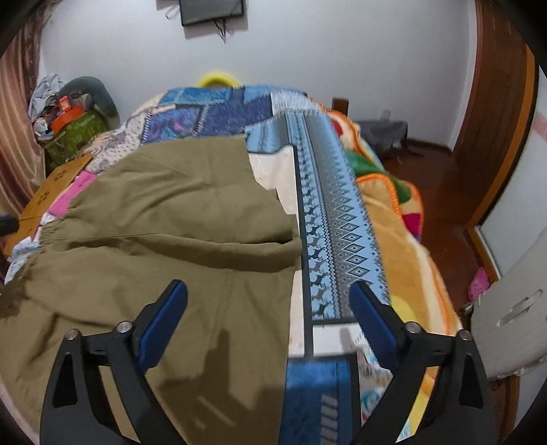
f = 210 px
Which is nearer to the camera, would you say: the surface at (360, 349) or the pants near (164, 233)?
The surface at (360, 349) is closest.
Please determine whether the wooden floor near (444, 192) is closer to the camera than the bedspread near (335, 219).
No.
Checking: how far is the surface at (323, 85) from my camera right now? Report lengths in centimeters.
Looks like 117.0 centimeters.
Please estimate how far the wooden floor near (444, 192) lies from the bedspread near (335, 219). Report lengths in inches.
Looks like 57.3 inches.
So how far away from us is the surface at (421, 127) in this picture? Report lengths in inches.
Looks like 51.8 inches.
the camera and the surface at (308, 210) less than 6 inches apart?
No.
